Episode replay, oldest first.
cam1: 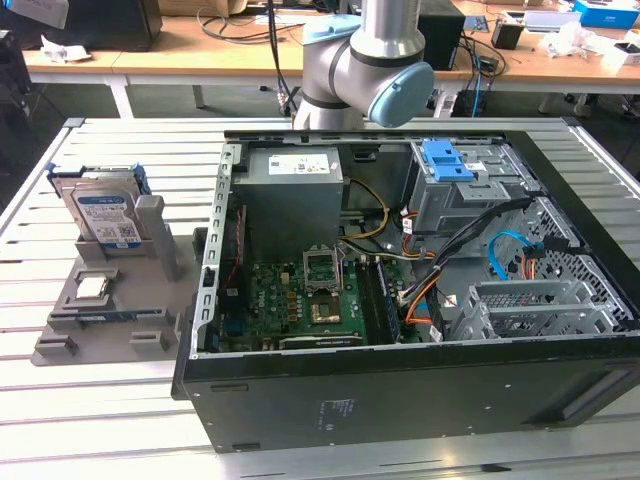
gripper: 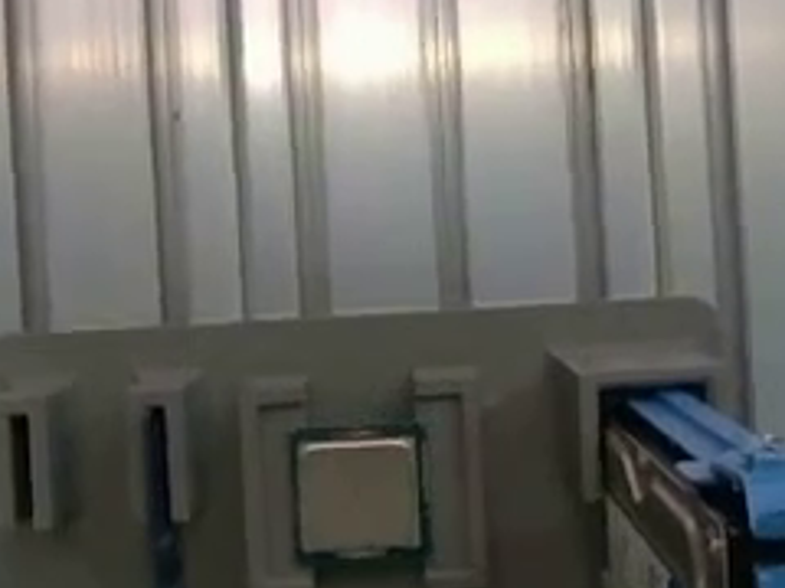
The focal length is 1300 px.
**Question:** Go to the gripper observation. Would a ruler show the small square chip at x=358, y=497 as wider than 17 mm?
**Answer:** yes

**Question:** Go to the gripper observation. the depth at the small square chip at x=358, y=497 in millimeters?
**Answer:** 351

